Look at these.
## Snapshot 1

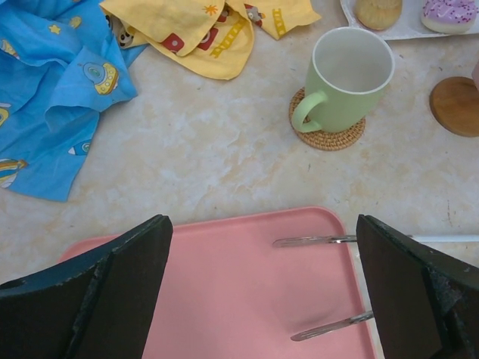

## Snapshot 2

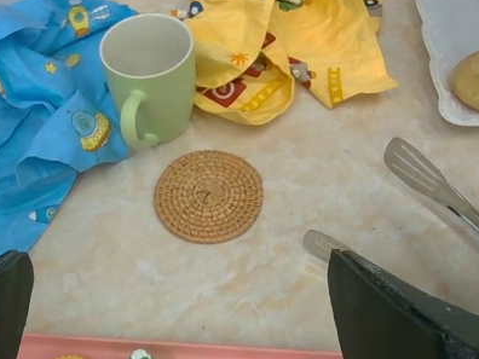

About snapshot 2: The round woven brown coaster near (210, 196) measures 98 mm across.
